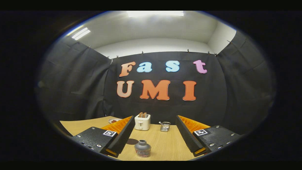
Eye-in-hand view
> Find the distance between the coaster @ <133, 142> and the camera. (in millimetres)
Around 410 millimetres.
> Can you measure pixel <123, 67> to the coaster @ <133, 142> in millimetres?
Around 1030 millimetres.
> How far is pixel <106, 69> from pixel <152, 144> in millimetres?
Around 1222 millimetres.
> As seen in the photo, which lies farther from the camera: pixel <111, 52> or pixel <119, 81>?
Pixel <111, 52>.
> depth of pixel <106, 69> relative to pixel <152, 144>, how much more
(in millimetres)
Around 674 millimetres.
> So how far away from us is pixel <123, 67> in this picture in millimetres?
Around 1081 millimetres.
> Judging from the image, how far is pixel <220, 86> from pixel <91, 85> in millimetres?
Around 1633 millimetres.
> what depth is pixel <220, 86> at
(in millimetres)
Around 728 millimetres.
